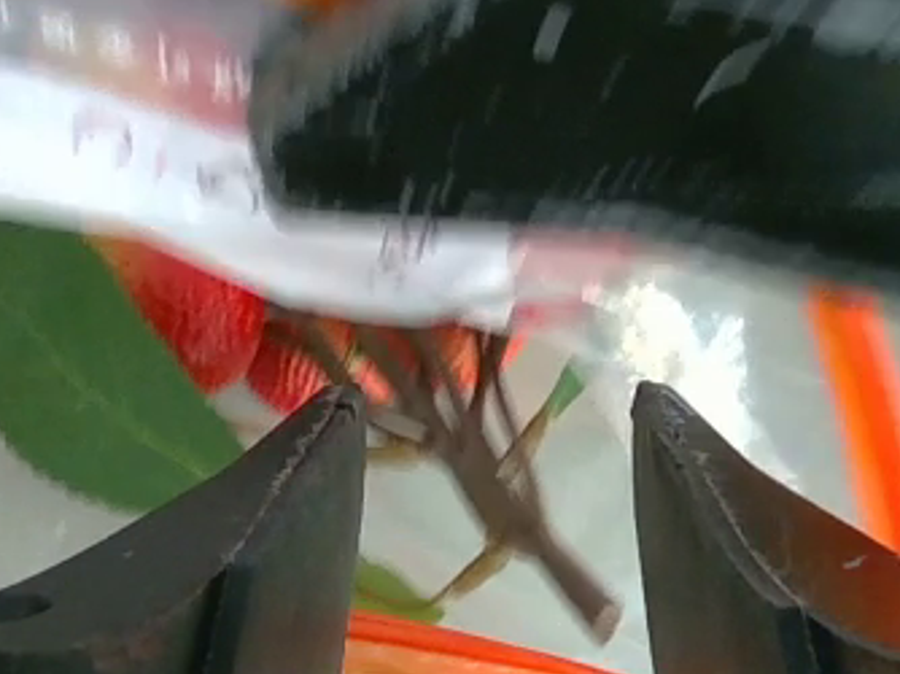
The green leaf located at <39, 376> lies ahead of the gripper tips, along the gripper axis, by 5 centimeters.
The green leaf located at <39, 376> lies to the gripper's left.
